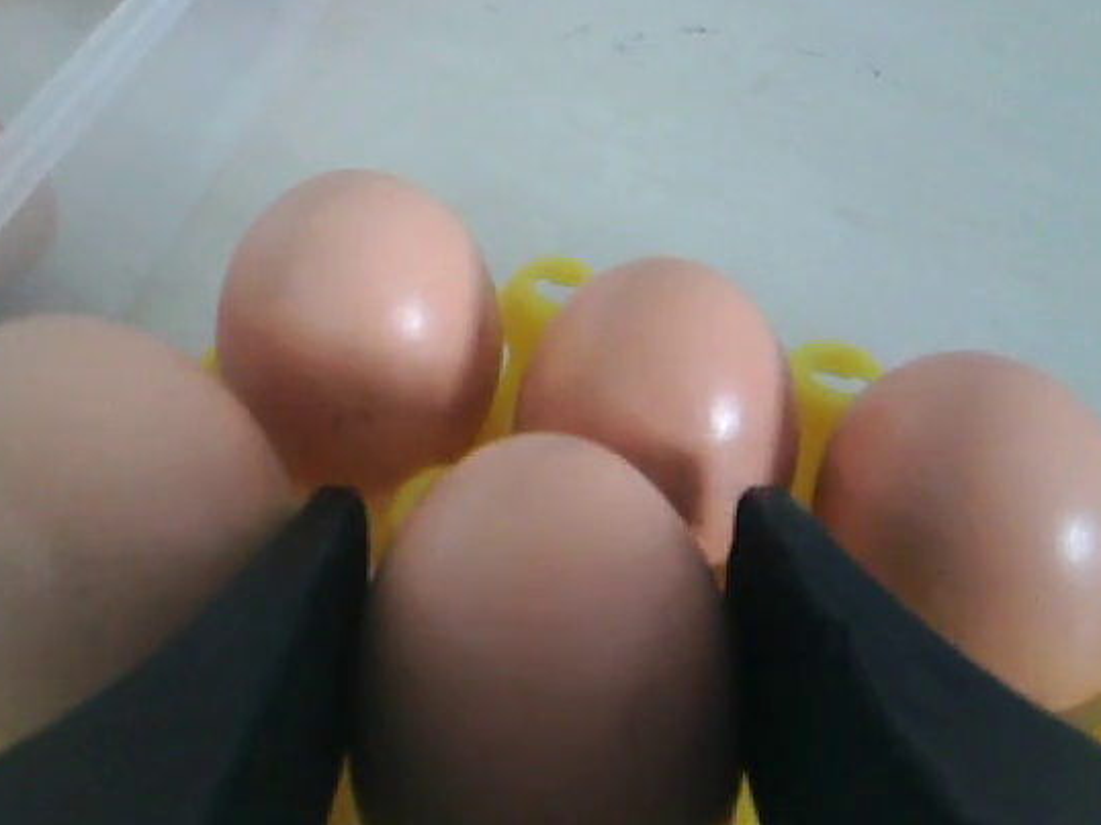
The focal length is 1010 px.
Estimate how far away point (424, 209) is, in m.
0.15
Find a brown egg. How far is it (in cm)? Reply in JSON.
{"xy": [543, 631], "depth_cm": 9.2}
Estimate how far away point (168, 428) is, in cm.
11.0
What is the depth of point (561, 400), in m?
0.14
